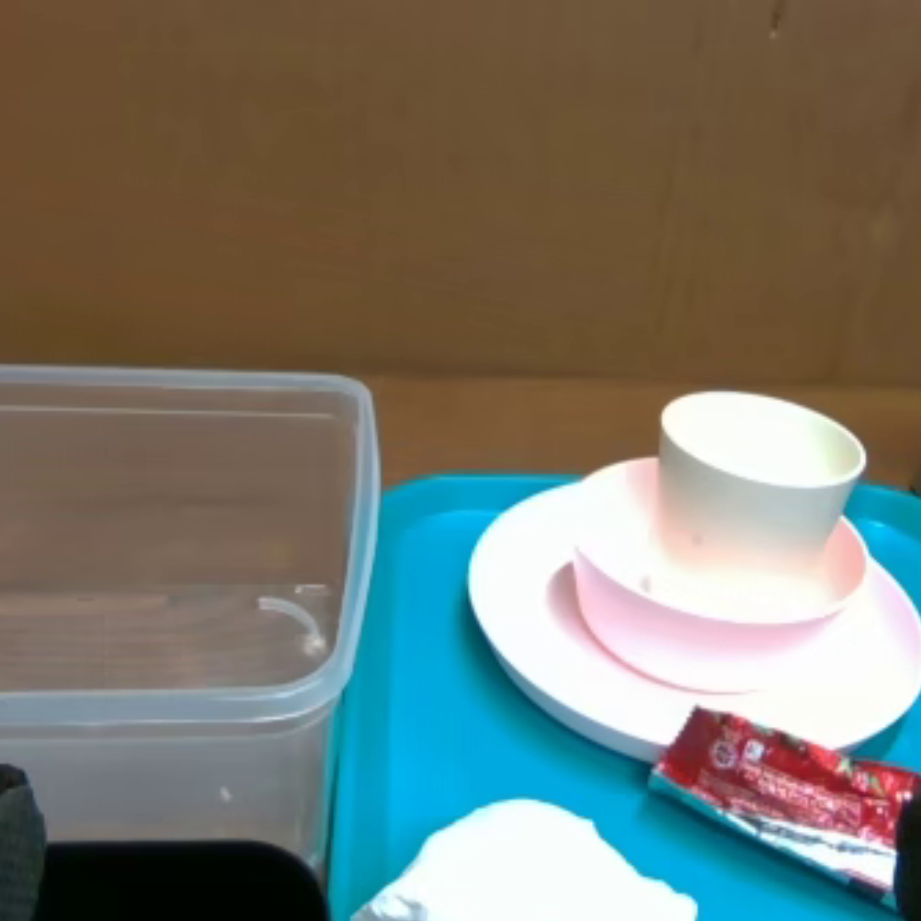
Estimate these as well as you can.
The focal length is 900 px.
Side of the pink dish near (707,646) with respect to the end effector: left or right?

Right.

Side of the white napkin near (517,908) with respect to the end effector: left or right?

Right.

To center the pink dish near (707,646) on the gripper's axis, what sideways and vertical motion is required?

0.084 m right, 0.119 m down.

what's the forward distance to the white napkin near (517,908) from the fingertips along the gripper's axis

Roughly 0.080 m.

